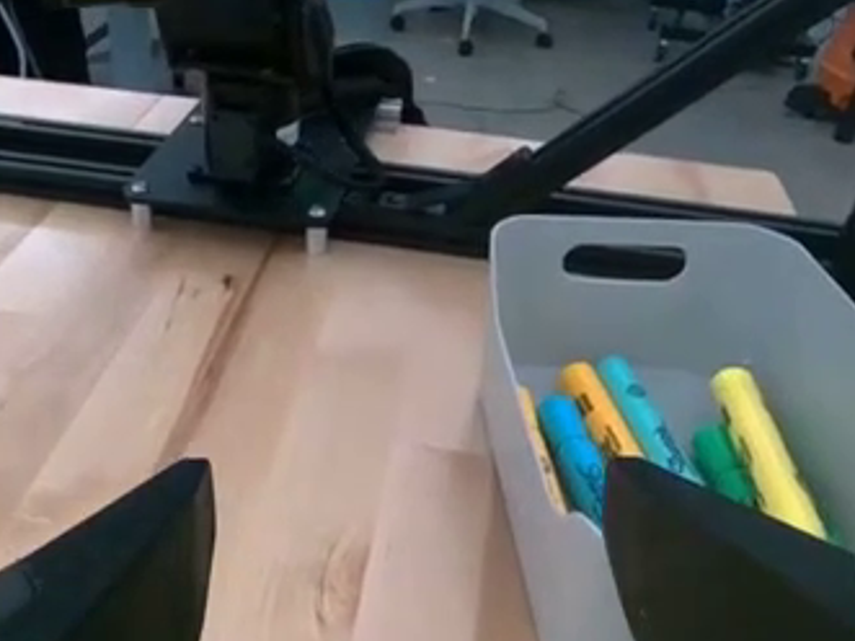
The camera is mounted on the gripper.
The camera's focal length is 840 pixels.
**Which direction, right or left, do you sweep the light blue marker located at x=623, y=388 to get it closer to the gripper, as the camera sees it?
A) right
B) left**
B) left

**Pushing the light blue marker located at x=623, y=388 from its right side in the image, would it travel toward the edge or the middle of the photo?
A) the edge
B) the middle**
B) the middle

